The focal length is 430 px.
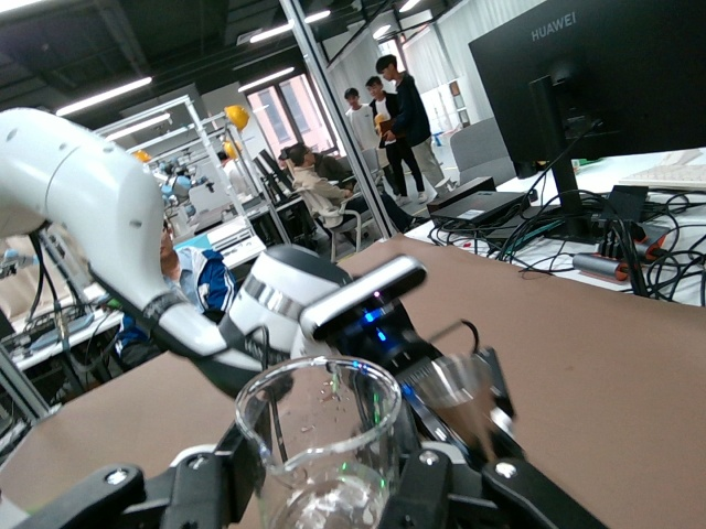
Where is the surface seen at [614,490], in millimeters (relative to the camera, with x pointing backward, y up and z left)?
(-376, -200, -231)

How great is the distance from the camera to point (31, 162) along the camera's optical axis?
1.244ft

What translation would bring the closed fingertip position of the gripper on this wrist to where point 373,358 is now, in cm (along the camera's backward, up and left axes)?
(-12.7, -0.3, -2.3)

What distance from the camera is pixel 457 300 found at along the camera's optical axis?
2.725 ft

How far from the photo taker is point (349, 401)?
0.16 meters

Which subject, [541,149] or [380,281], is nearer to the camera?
[380,281]

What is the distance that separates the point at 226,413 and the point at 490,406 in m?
0.66

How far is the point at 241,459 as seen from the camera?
0.13 m

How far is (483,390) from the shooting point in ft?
0.82

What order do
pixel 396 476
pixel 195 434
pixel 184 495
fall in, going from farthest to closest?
pixel 195 434 > pixel 396 476 > pixel 184 495

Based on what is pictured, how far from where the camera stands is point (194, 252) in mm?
2017

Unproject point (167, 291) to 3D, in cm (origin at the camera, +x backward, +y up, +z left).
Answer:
(-38.6, -2.3, 17.1)

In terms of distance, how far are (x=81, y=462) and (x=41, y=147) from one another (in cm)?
73.7

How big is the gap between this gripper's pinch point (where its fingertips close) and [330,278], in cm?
19.4

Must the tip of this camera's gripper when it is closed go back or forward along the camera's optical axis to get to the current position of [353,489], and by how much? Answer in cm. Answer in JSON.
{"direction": "back", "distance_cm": 4.0}

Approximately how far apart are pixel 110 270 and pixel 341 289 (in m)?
0.21

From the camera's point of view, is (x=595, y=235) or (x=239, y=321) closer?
(x=239, y=321)

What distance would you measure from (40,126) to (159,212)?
13.7 cm

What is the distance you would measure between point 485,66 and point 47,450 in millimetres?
1352

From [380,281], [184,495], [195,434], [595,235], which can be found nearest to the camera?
[184,495]

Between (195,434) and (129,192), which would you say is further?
(195,434)

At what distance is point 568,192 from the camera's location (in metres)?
0.78

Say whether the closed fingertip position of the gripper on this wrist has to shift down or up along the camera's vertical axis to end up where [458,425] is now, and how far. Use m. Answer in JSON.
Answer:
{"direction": "down", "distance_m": 0.030}

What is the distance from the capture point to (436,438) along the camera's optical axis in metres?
0.24

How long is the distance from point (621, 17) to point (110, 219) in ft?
2.64

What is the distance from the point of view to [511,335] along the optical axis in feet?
2.14

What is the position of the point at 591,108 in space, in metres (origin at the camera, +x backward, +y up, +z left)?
(-0.809, 0.301, -0.451)
